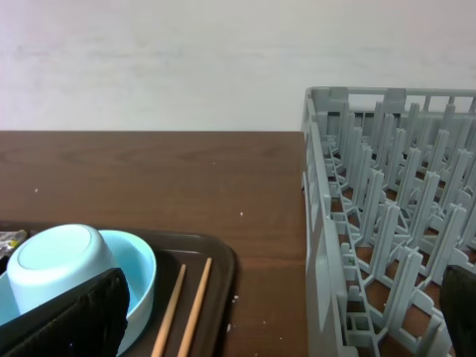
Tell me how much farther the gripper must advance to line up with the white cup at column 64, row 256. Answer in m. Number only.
0.098
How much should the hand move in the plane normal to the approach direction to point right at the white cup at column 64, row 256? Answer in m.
0.141 to the left and 0.064 down
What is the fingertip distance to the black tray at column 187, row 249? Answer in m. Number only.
0.264
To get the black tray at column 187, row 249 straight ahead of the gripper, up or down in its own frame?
down
